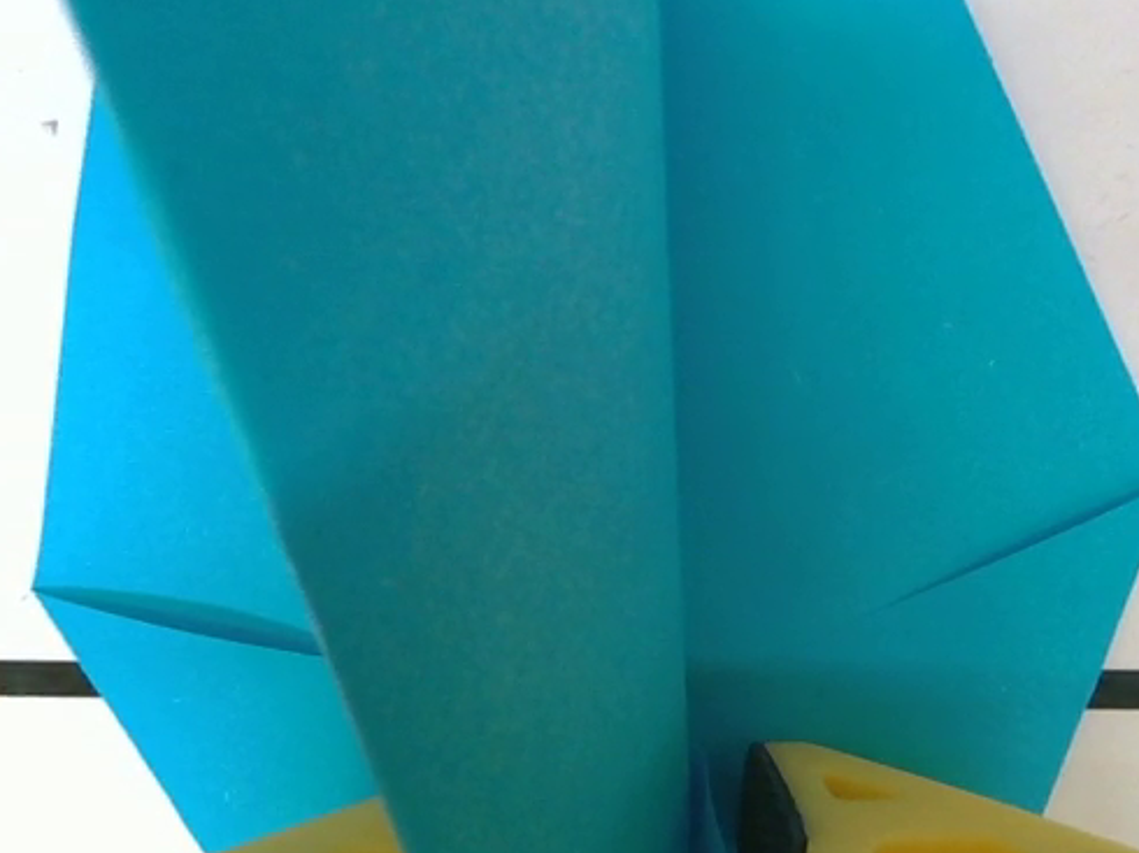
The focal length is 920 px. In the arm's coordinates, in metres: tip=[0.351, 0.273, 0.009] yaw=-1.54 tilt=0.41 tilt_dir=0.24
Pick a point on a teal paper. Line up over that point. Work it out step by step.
Teal paper: at (884, 249)
Where the gripper would land: (658, 790)
Error right in the picture: about 0.022 m
Error up in the picture: about 0.052 m
Picture right, in the arm's axes = (cos(yaw), sin(yaw)) = (cos(-1.54), sin(-1.54)) = (0.031, -1.000)
Picture up, in the arm's axes = (-sin(yaw), cos(yaw)) = (1.000, 0.031)
Move = error right * picture right + error up * picture up = 0.022 * (0.031, -1.000) + 0.052 * (1.000, 0.031) = (0.053, -0.020) m
Target = tip + move = (0.351, 0.273) + (0.053, -0.020) = (0.404, 0.253) m
Length of the move = sqrt(0.053^2 + (-0.020)^2) = 0.057 m
Lined up already (within 0.02 m)? 0.057 >= 0.02, so no
